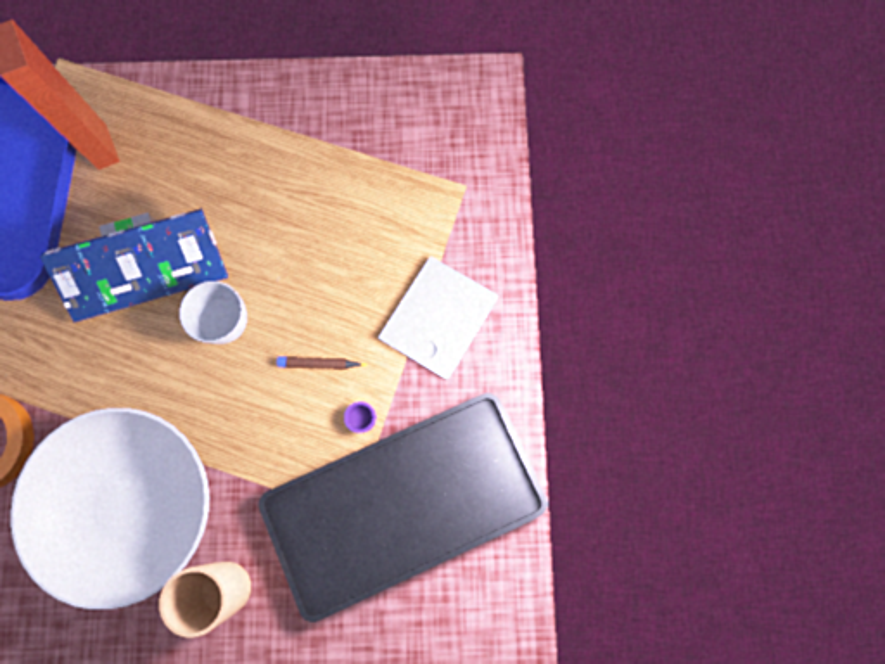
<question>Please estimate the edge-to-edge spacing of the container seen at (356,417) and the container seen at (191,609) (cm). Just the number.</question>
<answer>18</answer>
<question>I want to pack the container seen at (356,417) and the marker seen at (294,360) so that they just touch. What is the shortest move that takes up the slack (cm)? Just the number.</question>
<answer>4</answer>
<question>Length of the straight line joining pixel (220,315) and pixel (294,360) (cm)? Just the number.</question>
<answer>10</answer>
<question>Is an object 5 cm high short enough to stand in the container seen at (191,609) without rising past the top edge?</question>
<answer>yes</answer>
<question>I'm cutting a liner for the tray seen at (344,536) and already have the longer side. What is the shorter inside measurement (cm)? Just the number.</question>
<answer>13</answer>
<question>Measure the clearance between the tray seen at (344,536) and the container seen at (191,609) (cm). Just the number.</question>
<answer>4</answer>
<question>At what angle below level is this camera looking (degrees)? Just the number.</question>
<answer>78</answer>
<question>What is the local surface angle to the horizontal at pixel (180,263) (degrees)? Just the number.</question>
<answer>38</answer>
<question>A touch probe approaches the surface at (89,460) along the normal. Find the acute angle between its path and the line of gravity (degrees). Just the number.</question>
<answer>31</answer>
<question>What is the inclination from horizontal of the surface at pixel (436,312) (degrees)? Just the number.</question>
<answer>0</answer>
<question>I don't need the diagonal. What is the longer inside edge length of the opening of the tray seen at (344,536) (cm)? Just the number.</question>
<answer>26</answer>
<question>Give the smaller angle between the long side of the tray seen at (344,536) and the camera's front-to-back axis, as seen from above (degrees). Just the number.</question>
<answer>65</answer>
